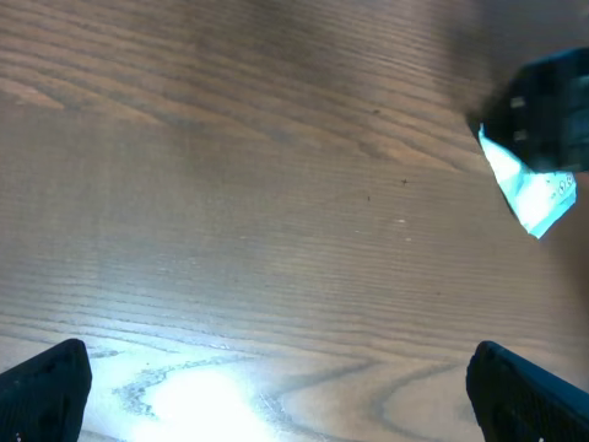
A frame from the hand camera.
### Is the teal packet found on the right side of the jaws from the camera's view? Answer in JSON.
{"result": true}

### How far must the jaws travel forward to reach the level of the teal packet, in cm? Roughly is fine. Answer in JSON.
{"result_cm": 28}

